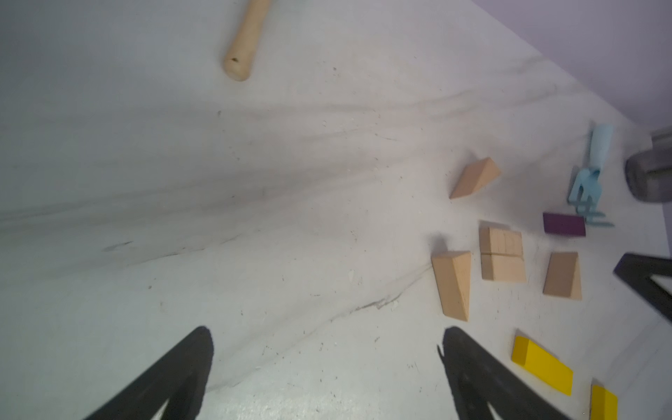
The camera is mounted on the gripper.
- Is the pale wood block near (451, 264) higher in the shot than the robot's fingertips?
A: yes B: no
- A
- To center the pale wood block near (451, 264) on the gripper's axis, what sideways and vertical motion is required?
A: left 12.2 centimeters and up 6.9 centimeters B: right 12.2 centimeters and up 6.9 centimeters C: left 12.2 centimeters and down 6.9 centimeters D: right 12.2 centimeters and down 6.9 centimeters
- D
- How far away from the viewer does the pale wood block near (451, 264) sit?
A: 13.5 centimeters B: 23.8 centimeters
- B
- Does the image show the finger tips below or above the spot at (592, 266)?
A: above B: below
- B
